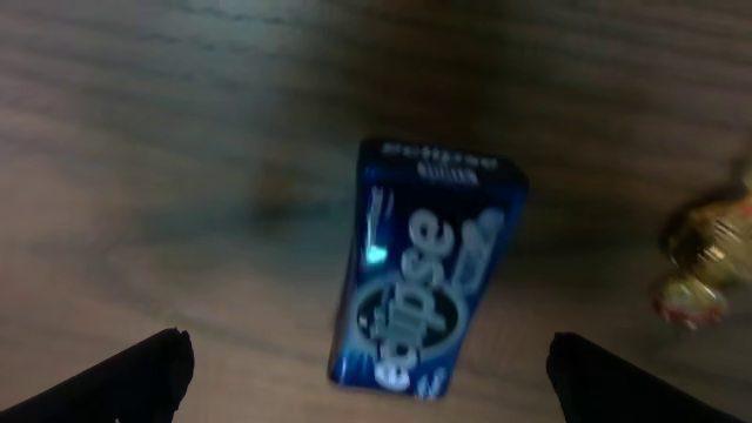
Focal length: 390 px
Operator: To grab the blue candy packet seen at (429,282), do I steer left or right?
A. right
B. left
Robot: A. right
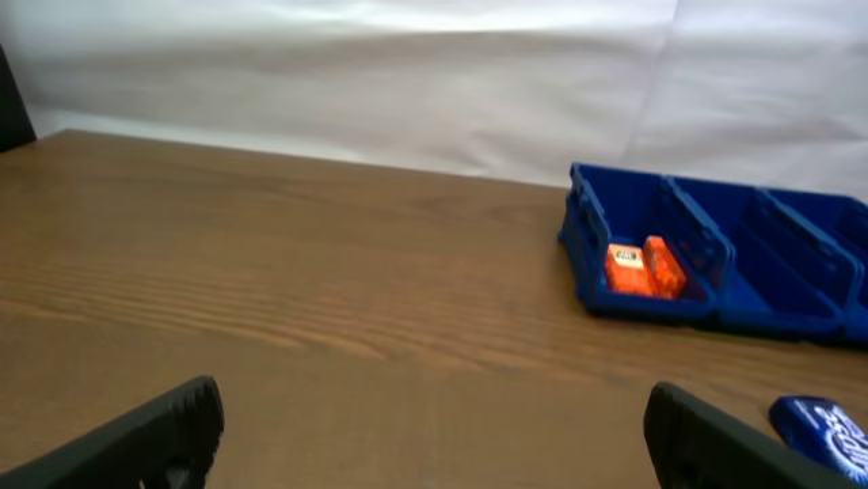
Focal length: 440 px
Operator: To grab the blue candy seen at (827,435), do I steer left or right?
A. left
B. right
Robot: B. right
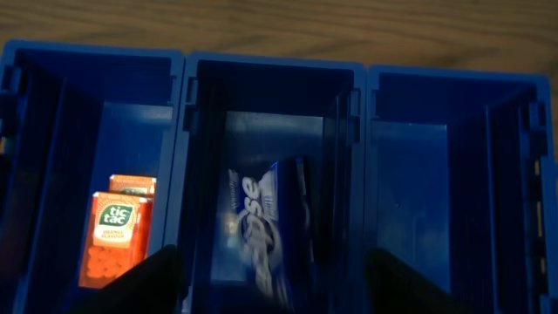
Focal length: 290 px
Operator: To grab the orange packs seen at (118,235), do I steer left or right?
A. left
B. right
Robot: A. left
